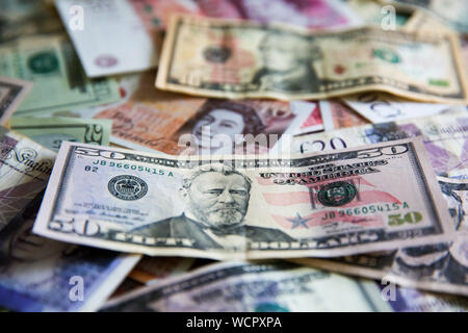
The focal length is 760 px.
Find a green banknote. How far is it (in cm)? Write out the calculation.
Position in the image: (63, 130)
Edge pixels: (10, 127), (109, 132)
Span in pixels = √((109 - 10)² + (132 - 127)²) = 99 px
Real span ≈ 4.6 cm
Depth = focal length · real span / span in pixels = 760 · 4.6 / 99 = 35.3 cm
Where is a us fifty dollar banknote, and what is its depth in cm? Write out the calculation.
Position in the image: (243, 201)
Edge pixels: (44, 201), (443, 201)
Span in pixels = 443 - 44 = 399 px
Real span ≈ 16.6 cm
Depth = focal length · real span / span in pixels = 760 · 16.6 / 399 = 31.6 cm
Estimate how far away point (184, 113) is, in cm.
37.4
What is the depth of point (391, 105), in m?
0.38
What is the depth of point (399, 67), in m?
0.39
